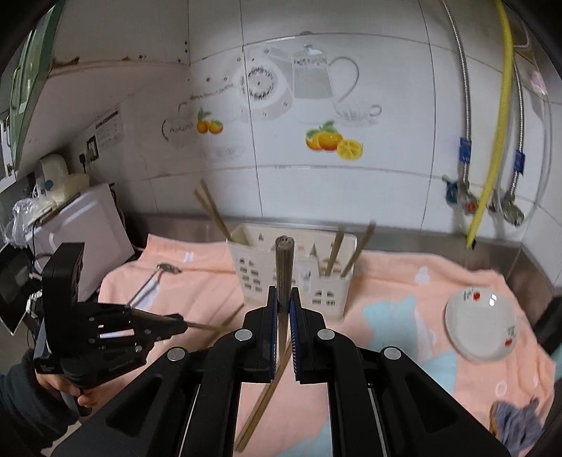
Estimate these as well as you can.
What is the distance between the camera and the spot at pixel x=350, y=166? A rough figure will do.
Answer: About 35 cm.
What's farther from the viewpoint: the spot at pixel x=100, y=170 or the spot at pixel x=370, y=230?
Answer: The spot at pixel x=100, y=170.
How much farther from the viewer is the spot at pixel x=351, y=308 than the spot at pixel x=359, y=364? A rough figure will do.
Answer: About 31 cm.
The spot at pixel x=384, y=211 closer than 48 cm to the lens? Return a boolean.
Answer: True
